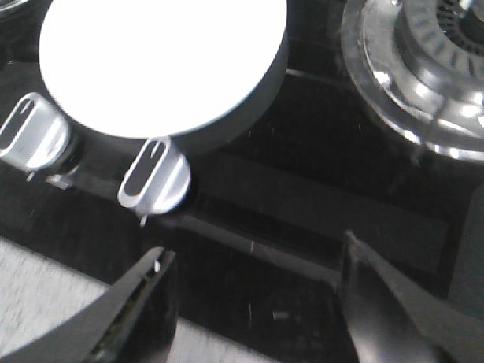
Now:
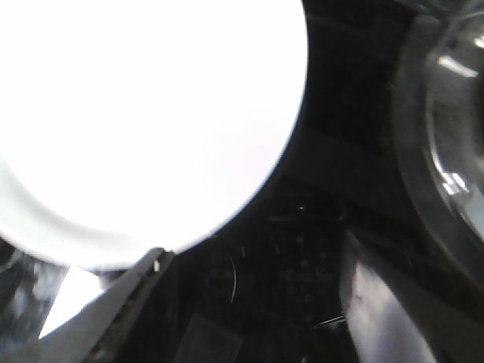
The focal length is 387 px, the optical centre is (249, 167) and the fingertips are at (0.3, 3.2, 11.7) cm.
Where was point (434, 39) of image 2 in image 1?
[363, 1]
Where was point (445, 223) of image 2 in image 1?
[377, 95]
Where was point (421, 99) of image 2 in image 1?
[358, 32]
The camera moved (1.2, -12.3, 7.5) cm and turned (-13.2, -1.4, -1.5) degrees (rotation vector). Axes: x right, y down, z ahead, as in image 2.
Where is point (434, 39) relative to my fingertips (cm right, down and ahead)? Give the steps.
Match in image 1: (363, 1)
Lens distortion: small
Corrected for the turn = (363, 1) rotated by (13.2, 1.4, 1.5) degrees = (397, -117)
Parallax in y = -117 - 39 = -156 px
Pixels from centre = -117 - 167 = -284 px
Depth = (focal length × move down - pixels from centre × move ahead) / parallax = (387 × (-12.3) - (-284) × 7.5) / (-156) = (-4760.1 - (-2130)) / (-156) = -2630.1 / (-156) = 16.9 cm
Right of the camera = (x - centre x) × depth / focal length = (434 - 249) × 16.9 / 387 = 8.1 cm
Down from the camera = (y - centre y) × depth / focal length = (39 - 167) × 16.9 / 387 = -5.6 cm
Offset = (right, down, depth) - fingertips = (8.1, -5.6, 16.9) - (0.3, 3.2, 11.7) = (7.8, -8.8, 5.2) cm
Between the fingers? no
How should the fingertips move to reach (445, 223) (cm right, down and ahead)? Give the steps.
Match in image 1: (377, 95)
Lens distortion: small
Corrected for the turn = (377, 95) rotated by (13.2, 1.4, 1.5) degrees = (401, 0)
Parallax in y = 0 - 223 = -223 px
Pixels from centre = 0 - 167 = -167 px
Depth = (focal length × move down - pixels from centre × move ahead) / parallax = (387 × (-12.3) - (-167) × 7.5) / (-223) = (-4760.1 - (-1252.5)) / (-223) = -3507.6 / (-223) = 15.7 cm
Right of the camera = (x - centre x) × depth / focal length = (445 - 249) × 15.7 / 387 = 8.0 cm
Down from the camera = (y - centre y) × depth / focal length = (223 - 167) × 15.7 / 387 = 2.3 cm
Offset = (right, down, depth) - fingertips = (8.0, 2.3, 15.7) - (0.3, 3.2, 11.7) = (7.7, -0.9, 4.0) cm
Between the fingers? no
